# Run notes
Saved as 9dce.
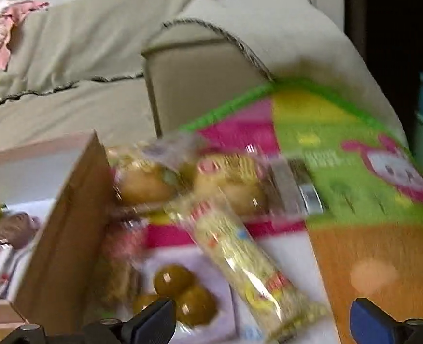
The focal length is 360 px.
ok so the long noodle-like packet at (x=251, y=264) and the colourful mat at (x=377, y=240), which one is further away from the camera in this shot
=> The colourful mat.
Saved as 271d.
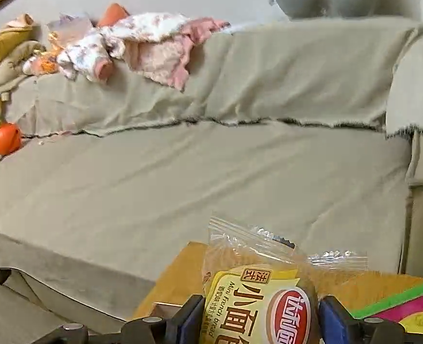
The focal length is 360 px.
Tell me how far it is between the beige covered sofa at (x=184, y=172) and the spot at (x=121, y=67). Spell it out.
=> Fifty-six centimetres.
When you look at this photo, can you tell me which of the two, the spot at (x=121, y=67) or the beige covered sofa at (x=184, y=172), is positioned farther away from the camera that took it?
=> The spot at (x=121, y=67).
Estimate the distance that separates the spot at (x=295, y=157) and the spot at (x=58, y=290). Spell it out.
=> Sixty-seven centimetres.
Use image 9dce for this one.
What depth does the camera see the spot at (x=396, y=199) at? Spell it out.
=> Twenty-eight centimetres.
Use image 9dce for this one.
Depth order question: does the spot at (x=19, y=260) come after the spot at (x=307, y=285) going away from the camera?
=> Yes.
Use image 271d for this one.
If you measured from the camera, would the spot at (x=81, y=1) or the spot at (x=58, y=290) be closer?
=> The spot at (x=58, y=290).
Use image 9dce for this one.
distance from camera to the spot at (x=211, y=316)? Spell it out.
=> Twenty centimetres.
